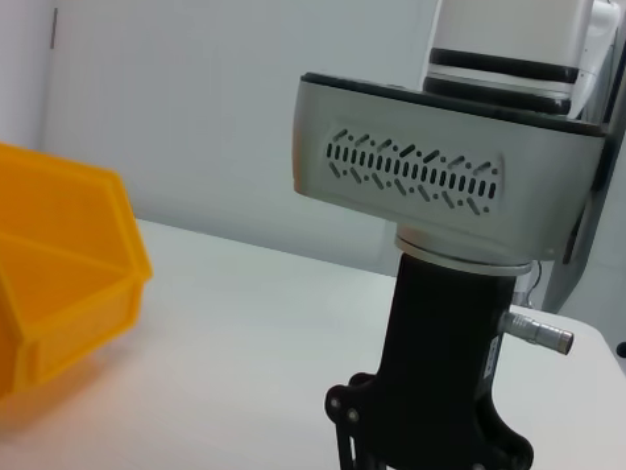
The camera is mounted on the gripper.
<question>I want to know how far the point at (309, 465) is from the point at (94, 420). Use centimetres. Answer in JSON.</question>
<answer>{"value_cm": 12.4}</answer>
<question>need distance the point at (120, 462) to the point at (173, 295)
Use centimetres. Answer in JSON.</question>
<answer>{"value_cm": 25.5}</answer>
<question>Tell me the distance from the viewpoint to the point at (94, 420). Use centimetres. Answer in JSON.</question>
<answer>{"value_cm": 45.6}</answer>
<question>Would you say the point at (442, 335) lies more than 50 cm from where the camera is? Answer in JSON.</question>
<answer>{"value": false}</answer>
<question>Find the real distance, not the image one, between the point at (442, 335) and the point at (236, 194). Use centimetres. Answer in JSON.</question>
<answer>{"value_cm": 60.1}</answer>
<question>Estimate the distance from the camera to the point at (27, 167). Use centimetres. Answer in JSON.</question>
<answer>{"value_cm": 53.2}</answer>
